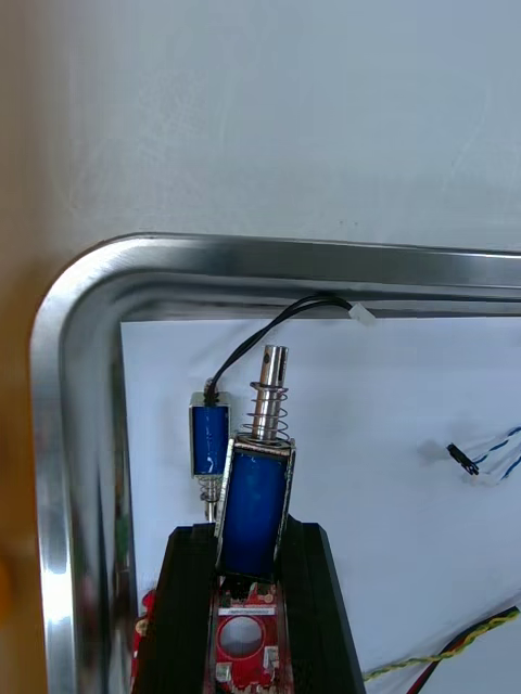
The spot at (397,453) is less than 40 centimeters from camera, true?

Yes.

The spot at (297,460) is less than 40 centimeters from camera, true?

Yes.

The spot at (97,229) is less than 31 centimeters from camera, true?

Yes.

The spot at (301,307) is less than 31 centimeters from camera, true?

Yes.

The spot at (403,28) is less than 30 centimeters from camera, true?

Yes.

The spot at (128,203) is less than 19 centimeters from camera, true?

Yes.

